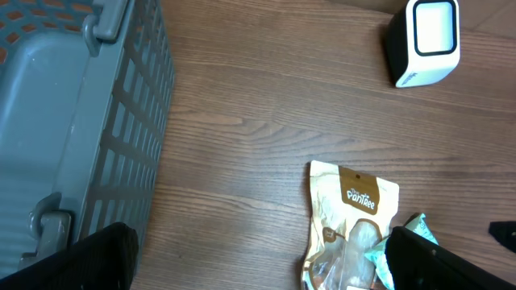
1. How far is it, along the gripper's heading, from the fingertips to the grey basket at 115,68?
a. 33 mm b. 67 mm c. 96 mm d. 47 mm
c.
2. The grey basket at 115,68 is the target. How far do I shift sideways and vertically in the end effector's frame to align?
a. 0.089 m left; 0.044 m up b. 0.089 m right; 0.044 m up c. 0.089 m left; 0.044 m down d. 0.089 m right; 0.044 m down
a.
